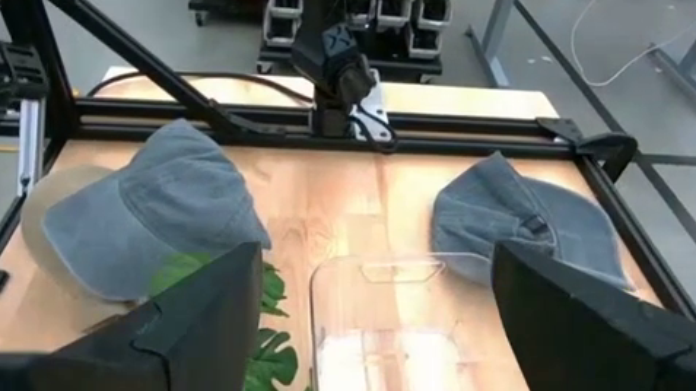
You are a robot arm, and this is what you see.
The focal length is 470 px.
I'm wondering how far point [457, 120] is from point [552, 64].
A. 129.6cm B. 238.1cm
Answer: B
Which of these two is further from the camera: point [311, 263], point [552, 64]?
A. point [311, 263] B. point [552, 64]
Answer: B
From the camera, how far is point [562, 5]?
A. 94.2cm B. 343.0cm C. 179.8cm
Answer: B
